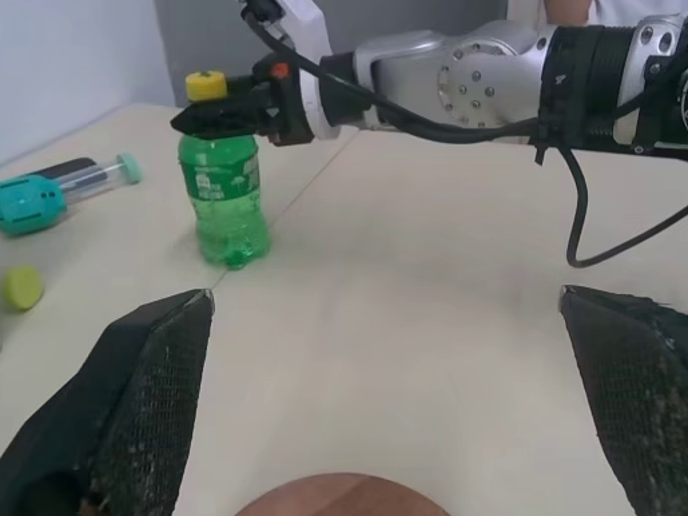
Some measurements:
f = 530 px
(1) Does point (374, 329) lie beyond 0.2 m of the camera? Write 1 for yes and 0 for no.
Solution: 1
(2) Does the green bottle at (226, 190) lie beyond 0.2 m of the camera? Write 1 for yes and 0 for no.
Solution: 1
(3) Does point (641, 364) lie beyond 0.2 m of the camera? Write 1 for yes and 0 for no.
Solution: 0
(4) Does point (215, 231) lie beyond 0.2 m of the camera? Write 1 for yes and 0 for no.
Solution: 1
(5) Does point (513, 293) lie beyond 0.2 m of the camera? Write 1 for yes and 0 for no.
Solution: 1
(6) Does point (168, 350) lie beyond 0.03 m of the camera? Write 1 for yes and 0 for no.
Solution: 1
